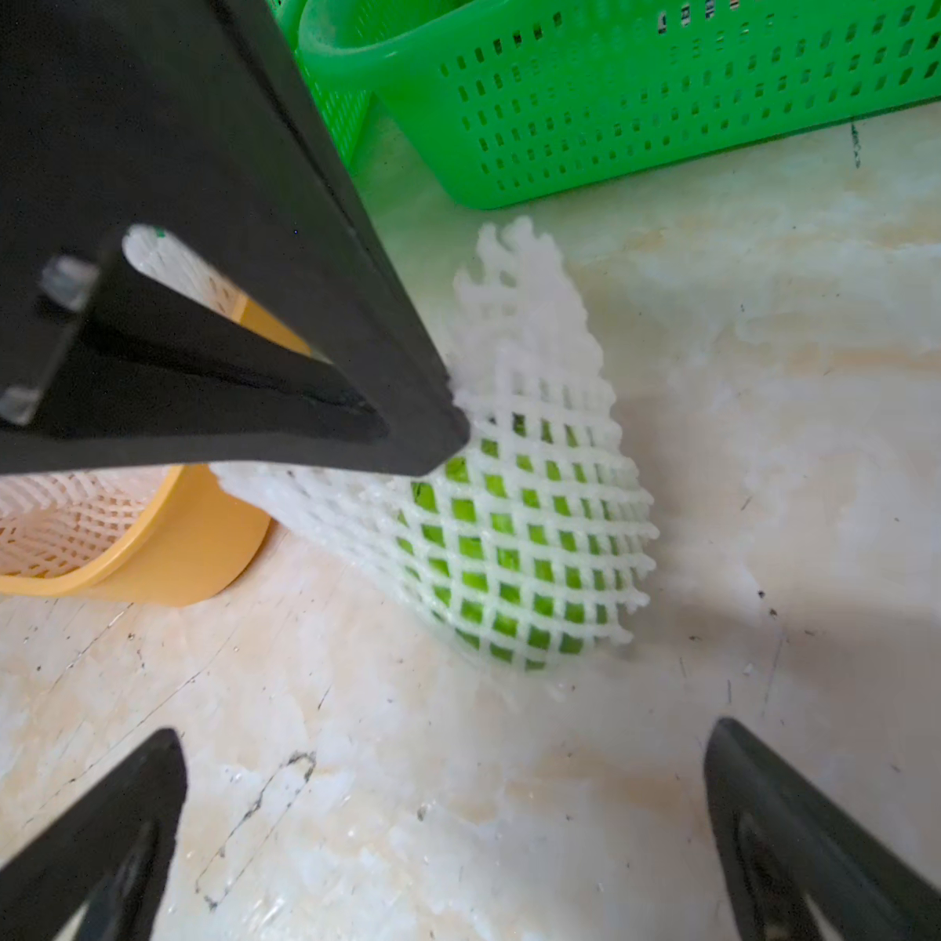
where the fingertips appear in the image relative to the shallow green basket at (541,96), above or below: below
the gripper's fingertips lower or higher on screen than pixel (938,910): higher
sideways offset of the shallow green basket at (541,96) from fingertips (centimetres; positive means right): 4.0
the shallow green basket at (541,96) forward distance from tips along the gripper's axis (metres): 0.185
